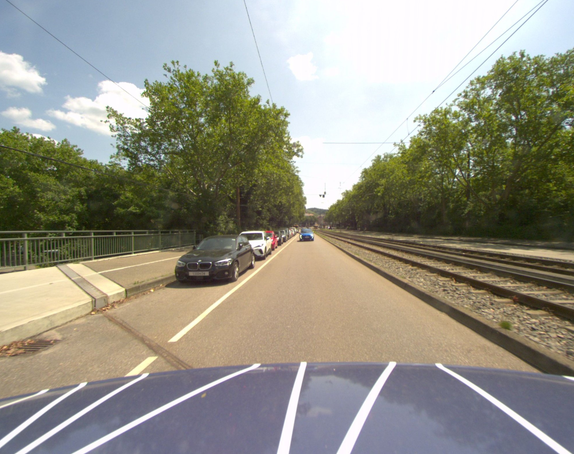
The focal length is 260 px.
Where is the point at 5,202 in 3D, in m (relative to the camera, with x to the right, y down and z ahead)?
(-34.04, -2.95, 34.59)

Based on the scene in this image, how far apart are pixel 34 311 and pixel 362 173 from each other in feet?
230

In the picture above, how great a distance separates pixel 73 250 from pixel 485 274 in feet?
65.6

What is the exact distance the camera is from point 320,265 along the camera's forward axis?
11.9 metres

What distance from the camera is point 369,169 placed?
202ft

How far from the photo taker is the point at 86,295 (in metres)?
6.46

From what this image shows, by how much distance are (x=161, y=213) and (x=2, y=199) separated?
3130 cm

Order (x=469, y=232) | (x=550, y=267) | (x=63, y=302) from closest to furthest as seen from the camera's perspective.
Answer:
(x=63, y=302) → (x=550, y=267) → (x=469, y=232)

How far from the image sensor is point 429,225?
45783 millimetres

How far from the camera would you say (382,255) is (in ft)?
42.4

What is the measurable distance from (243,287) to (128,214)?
13.2 metres

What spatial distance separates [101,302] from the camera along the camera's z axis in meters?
5.84

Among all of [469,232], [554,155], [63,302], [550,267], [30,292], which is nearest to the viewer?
[63,302]

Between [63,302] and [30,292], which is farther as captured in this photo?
[30,292]

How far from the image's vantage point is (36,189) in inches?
1391

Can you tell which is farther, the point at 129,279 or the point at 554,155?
the point at 554,155

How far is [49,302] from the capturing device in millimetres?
5840

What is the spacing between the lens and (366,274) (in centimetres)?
908

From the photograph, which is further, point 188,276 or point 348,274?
point 348,274

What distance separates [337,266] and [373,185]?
174ft

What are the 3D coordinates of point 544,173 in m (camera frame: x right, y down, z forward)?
(25.39, -5.30, 24.26)

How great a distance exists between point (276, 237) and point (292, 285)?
12.5 metres

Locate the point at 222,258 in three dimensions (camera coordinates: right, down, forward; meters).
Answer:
(-1.90, 0.95, 8.04)
